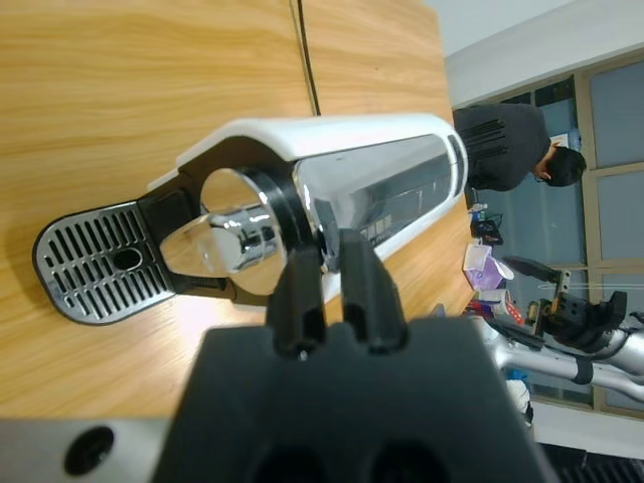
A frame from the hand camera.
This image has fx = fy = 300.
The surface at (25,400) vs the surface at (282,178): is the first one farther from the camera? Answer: Yes.
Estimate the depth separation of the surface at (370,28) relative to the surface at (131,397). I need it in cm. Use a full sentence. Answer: Compared with the surface at (131,397), the surface at (370,28) is farther from the lens by 29 cm.
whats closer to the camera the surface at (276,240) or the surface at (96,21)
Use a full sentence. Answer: Between the surface at (276,240) and the surface at (96,21), the lens is nearest to the surface at (276,240).
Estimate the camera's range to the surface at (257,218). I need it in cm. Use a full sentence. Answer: Along the camera's viewing axis, the surface at (257,218) is 13 cm out.
